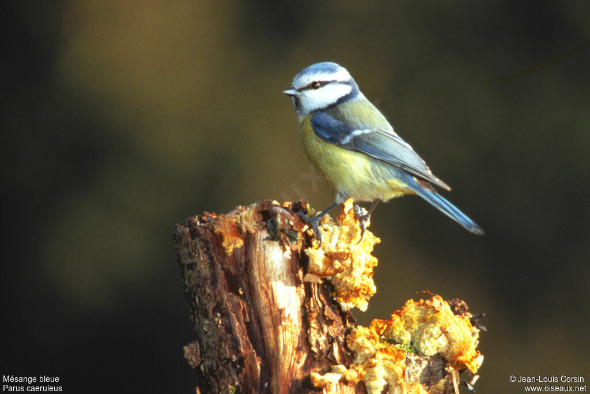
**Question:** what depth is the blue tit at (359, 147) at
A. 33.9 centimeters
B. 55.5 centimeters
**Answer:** A.

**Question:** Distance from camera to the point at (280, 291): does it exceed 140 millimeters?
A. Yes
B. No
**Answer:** A.

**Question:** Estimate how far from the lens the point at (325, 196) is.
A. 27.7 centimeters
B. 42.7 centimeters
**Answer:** B.

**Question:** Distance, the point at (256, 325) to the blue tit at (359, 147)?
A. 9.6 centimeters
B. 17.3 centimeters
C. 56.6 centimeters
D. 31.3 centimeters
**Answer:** A.

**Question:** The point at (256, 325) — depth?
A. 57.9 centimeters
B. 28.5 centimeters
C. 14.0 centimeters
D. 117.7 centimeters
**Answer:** B.

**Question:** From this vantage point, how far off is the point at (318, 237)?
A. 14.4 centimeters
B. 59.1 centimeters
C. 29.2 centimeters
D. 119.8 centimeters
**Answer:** C.

